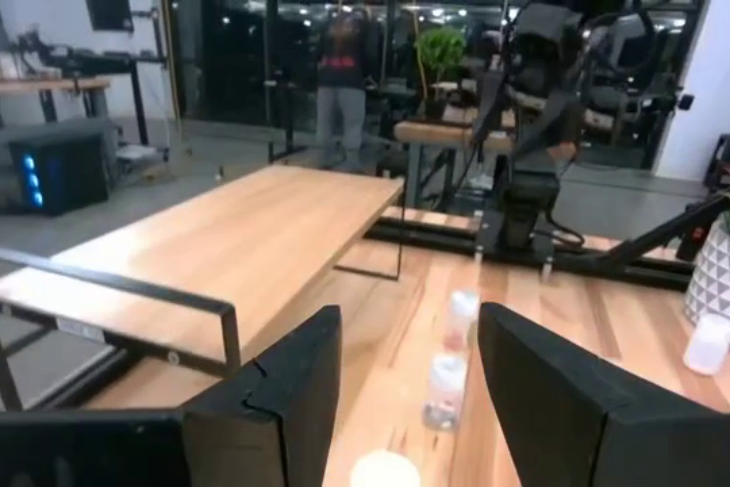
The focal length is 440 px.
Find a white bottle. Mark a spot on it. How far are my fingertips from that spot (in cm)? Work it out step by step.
Where the fingertips would meet: at (410, 325), depth ≈ 11.0 cm
White bottle: at (714, 332), depth ≈ 46.9 cm
Ahead = object depth - fingertip depth = 46.9 - 11.0 = 35.9 cm
Right of the fingertips ≈ 36.4 cm
Down from the fingertips ≈ 7.2 cm
Straight-line distance = sqrt(ahead^2 + right^2 + down^2) = sqrt(35.9^2 + 36.4^2 + 7.2^2) = 51.6 cm
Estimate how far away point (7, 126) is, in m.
3.150
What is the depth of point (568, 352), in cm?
7.7
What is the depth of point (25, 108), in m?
3.348
